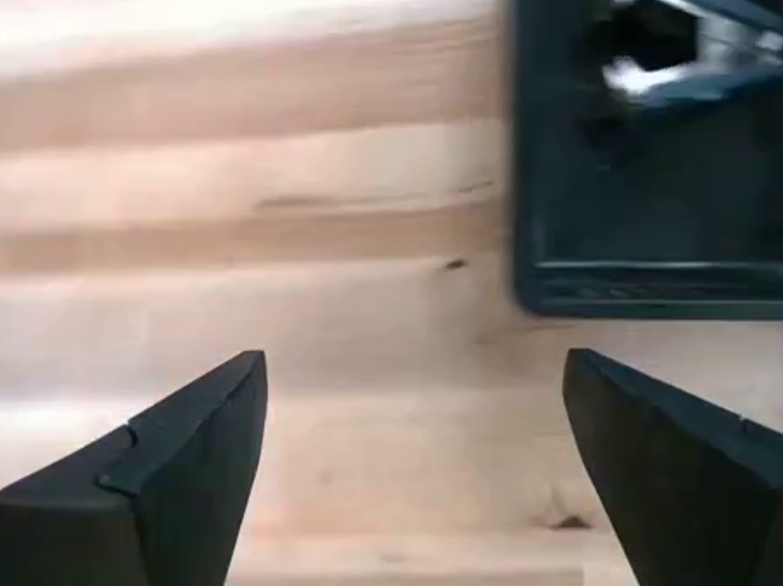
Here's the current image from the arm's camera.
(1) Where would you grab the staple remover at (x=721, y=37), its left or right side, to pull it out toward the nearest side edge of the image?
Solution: right
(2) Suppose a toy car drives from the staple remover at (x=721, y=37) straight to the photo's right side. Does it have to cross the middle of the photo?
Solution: no
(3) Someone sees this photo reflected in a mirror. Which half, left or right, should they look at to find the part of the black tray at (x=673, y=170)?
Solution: left
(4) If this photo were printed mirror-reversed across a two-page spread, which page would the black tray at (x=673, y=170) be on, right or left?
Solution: left
